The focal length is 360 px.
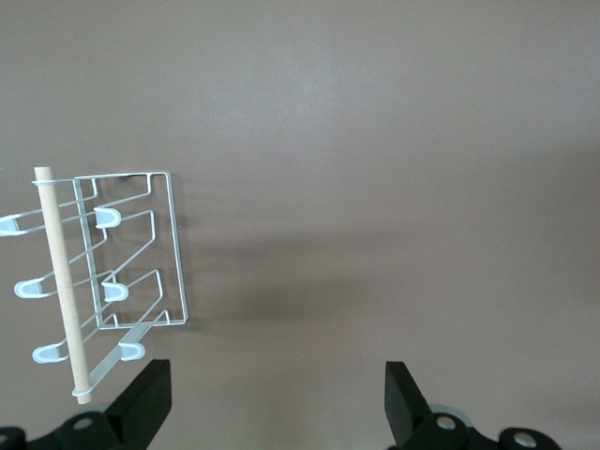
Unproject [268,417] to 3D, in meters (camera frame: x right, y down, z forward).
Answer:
(-0.057, 0.312, 0.598)

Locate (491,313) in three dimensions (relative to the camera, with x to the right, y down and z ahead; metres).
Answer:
(0.297, 0.133, 0.568)

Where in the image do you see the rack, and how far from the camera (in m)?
[131,253], 0.535 m

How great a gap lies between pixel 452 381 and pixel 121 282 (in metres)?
0.55

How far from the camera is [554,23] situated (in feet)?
1.58

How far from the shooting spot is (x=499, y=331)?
0.57 m

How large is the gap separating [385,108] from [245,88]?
19.4 centimetres

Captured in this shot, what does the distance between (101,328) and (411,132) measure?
53.9 cm

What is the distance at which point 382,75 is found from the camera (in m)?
0.49

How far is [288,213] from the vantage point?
52.6 cm

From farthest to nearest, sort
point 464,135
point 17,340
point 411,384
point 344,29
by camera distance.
point 17,340 > point 464,135 > point 344,29 > point 411,384

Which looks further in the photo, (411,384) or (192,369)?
(192,369)

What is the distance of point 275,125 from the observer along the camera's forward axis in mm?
500

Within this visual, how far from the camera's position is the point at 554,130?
512 millimetres

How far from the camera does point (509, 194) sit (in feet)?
1.74

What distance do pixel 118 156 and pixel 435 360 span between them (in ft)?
1.88

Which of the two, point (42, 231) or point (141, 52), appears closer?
point (141, 52)

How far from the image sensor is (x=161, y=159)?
507 mm
